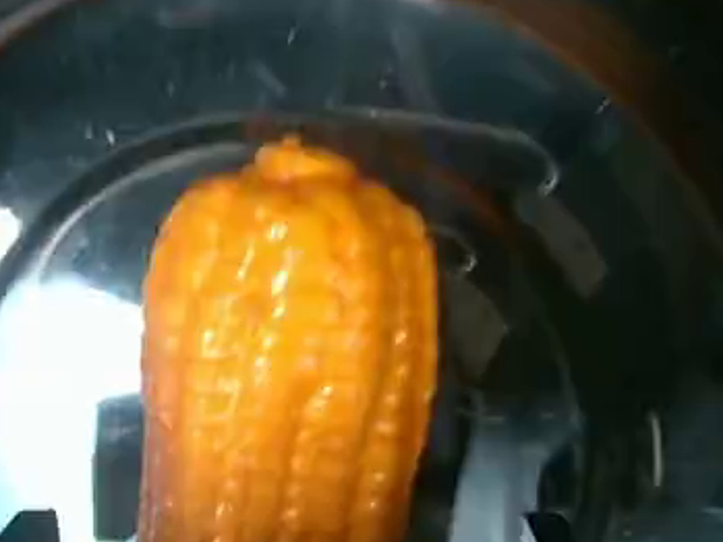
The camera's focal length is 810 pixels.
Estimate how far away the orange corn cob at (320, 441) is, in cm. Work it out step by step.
Actual span ≈ 4.7 cm
Opposite edges: (146, 431), (425, 448)
Apparent span = √((425 - 146)² + (448 - 431)²) = 280 px
Depth = focal length × actual span / apparent span = 810 × 4.7 / 280 = 13.6 cm
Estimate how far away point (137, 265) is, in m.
0.160
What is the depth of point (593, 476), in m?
0.163
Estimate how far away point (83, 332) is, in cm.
16.1
